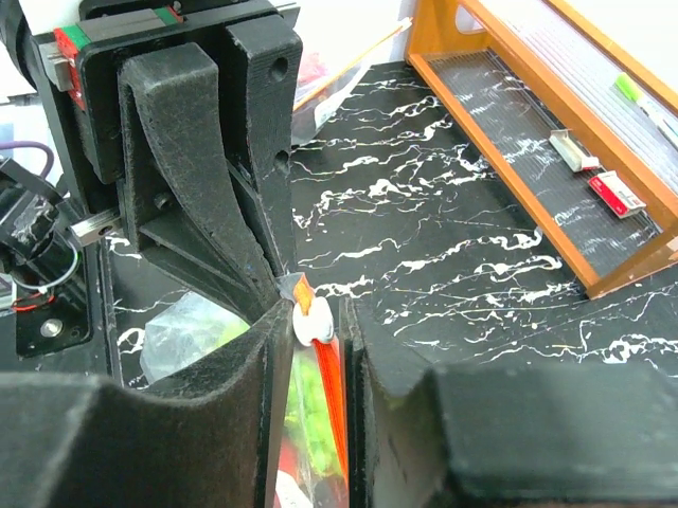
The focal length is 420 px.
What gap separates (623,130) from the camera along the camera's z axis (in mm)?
439

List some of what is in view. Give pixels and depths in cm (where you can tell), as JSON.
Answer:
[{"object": "white zipper slider", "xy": [311, 323], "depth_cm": 15.2}, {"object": "orange zipper strip", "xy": [331, 370]}]

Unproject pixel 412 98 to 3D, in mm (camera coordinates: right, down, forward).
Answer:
(118, -258, 675)

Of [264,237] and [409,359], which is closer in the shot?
[409,359]

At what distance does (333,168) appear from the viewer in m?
0.58

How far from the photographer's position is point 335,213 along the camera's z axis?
0.54 m

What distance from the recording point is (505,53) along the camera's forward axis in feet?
2.42

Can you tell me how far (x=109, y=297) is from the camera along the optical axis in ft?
1.50

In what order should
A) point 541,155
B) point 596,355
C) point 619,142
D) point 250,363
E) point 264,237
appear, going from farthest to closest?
point 541,155
point 596,355
point 619,142
point 264,237
point 250,363

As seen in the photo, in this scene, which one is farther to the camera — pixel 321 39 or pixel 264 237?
pixel 321 39

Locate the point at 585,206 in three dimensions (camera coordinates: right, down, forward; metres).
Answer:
(0.347, -0.072, 0.583)

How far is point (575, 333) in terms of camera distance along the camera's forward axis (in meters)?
0.48

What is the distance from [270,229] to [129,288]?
0.38m

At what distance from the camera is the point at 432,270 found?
50.9 centimetres

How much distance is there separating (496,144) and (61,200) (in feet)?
1.87

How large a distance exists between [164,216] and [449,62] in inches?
27.85

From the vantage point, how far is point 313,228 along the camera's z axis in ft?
1.73

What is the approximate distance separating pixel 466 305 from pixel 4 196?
1.533 ft
